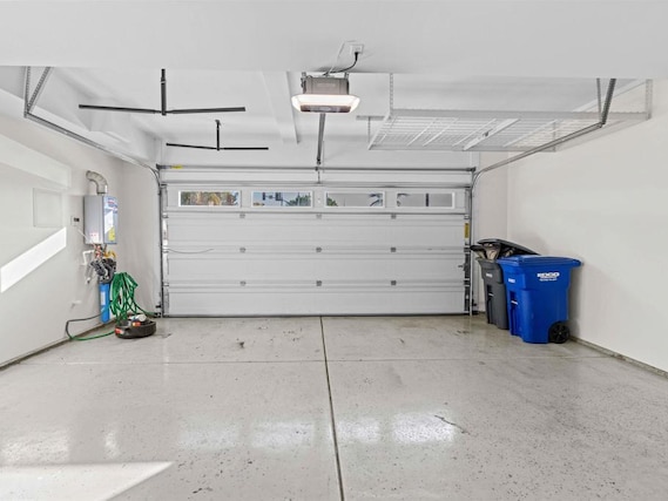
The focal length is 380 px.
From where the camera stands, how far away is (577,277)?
452 centimetres

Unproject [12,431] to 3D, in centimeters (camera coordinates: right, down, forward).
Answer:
(-204, 115, 237)

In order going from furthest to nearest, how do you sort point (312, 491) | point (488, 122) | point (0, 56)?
point (488, 122), point (0, 56), point (312, 491)

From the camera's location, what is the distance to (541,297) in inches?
174

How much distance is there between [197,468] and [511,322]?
4.15 metres

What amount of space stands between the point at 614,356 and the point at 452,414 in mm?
2496

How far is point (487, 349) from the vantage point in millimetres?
4248

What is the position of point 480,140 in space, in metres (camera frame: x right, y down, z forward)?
(1.73, -1.30, 4.49)

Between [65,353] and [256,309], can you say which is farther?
[256,309]

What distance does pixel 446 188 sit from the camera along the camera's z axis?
603 cm

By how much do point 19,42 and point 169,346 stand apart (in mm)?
3149

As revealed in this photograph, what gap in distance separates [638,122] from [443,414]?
134 inches

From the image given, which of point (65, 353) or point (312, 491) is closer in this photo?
point (312, 491)

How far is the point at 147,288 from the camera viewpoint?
584cm

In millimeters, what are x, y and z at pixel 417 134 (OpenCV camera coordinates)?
(960, -1340, 4370)

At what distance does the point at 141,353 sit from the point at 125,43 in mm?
3074

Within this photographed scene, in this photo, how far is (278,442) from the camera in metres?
2.25

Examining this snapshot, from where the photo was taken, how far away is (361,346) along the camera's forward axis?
14.2ft

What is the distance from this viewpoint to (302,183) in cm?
588

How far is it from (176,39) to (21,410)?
2.76 metres

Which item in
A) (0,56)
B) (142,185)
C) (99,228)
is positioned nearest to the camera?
(0,56)

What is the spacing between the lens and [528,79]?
11.4 feet

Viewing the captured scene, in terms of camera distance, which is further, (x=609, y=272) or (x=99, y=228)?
(x=99, y=228)
